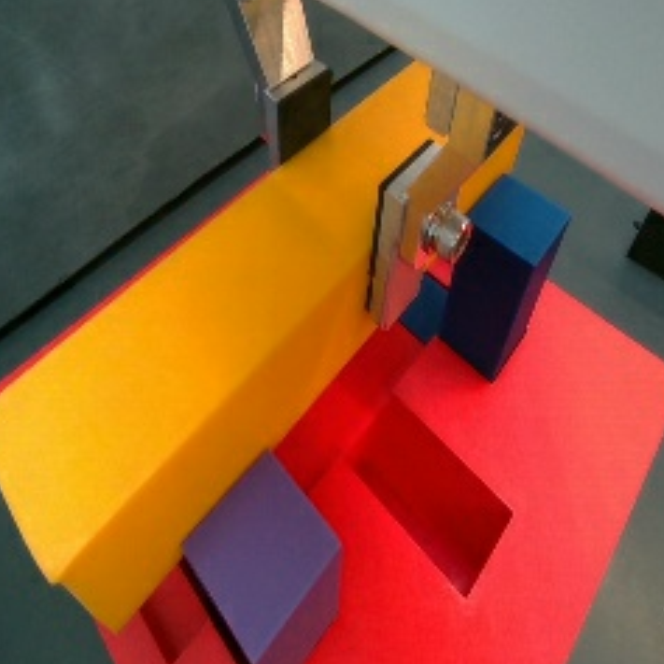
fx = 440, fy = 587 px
[request] How far is the yellow bar near (231, 343) from me, looking through this camera? A rough figure will do. Use a full sentence.
[reply] From where the picture was taken, the yellow bar near (231, 343) is about 10 cm away.
[request] Between the point at (491, 449) and the point at (382, 191), what's closest to the camera? Use a full sentence.
[reply] Of the point at (491, 449) and the point at (382, 191), nearest the camera position is the point at (382, 191).
[request] Figure out whether the point at (360, 29) or the point at (634, 357) is nearer the camera. Use a full sentence.
[reply] Comparing how far the point at (634, 357) and the point at (360, 29) are from the camera, the nearer is the point at (634, 357).
[request] What's the range from the camera to the red board near (567, 441)? A rough figure will do. Use a full sentence.
[reply] The photo places the red board near (567, 441) at a depth of 19 cm.
